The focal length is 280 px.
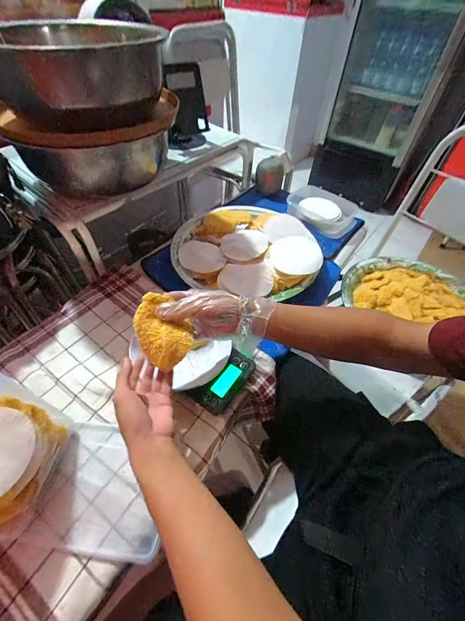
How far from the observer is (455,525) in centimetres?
31.0

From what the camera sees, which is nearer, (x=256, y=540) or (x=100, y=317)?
(x=256, y=540)

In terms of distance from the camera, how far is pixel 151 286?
0.677m

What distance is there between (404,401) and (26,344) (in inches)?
31.32

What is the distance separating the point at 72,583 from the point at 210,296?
16.01 inches

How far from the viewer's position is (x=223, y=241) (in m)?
0.737

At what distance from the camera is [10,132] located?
497 mm

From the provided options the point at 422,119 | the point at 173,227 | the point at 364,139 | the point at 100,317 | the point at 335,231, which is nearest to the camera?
the point at 100,317

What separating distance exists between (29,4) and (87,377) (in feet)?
3.526

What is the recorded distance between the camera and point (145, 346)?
41.1 centimetres

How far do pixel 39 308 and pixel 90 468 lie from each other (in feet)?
1.555

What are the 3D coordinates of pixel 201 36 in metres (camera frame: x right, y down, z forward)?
(-0.120, -1.072, 1.090)

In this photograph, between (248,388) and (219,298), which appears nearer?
(219,298)

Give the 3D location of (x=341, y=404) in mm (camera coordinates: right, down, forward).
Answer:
(206, 177, 527)

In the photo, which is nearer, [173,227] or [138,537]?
[138,537]

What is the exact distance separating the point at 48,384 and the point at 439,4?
1.837 m

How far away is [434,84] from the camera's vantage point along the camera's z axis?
133.8 cm

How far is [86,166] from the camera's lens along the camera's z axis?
0.544 metres

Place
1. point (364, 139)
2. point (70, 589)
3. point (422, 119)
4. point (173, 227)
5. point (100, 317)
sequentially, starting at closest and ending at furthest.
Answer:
point (70, 589)
point (100, 317)
point (173, 227)
point (422, 119)
point (364, 139)

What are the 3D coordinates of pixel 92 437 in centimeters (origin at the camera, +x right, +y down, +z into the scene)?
(-23.0, 20.9, 45.7)

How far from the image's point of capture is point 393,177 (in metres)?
1.694

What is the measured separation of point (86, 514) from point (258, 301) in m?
0.389

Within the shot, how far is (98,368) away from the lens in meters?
0.530
